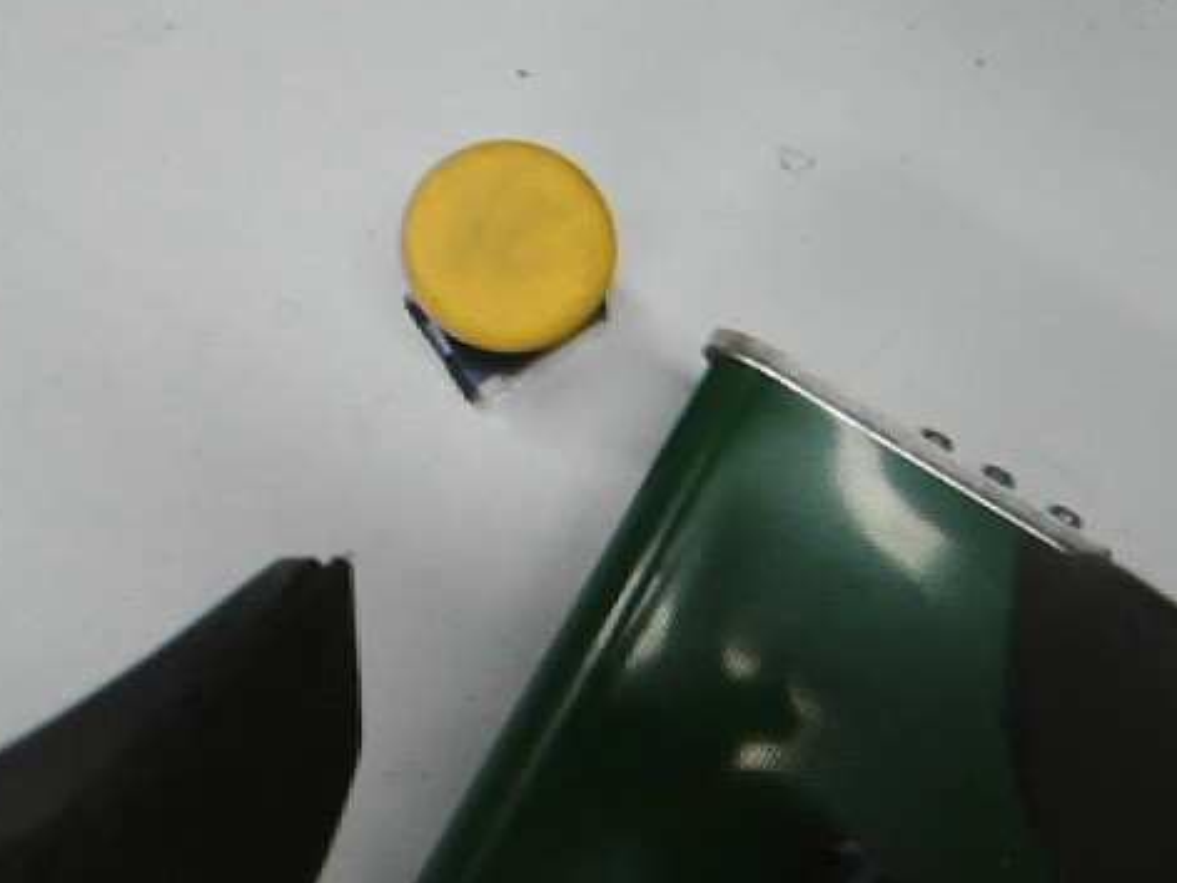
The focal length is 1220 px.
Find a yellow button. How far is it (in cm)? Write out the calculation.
Position in the image: (512, 245)
Endpoints: (508, 140), (508, 350)
Apparent size = 350 - 140 = 210 px
Real size ~ 3.8 cm
Distance = focal length * real size / apparent size = 1220 * 3.8 / 210 = 22.1 cm
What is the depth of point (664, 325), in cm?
29.4
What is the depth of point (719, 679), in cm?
21.3
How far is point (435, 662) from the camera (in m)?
0.274
